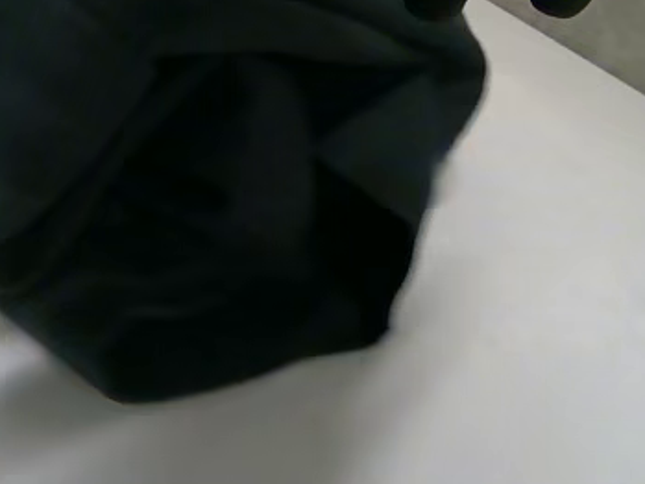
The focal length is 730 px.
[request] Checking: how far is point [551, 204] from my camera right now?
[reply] 39.1 cm
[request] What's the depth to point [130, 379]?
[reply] 19.7 cm
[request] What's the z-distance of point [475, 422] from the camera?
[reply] 24.4 cm
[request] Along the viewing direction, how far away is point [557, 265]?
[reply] 34.2 cm
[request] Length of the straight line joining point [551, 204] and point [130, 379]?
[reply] 26.4 cm
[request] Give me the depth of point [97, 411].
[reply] 19.2 cm
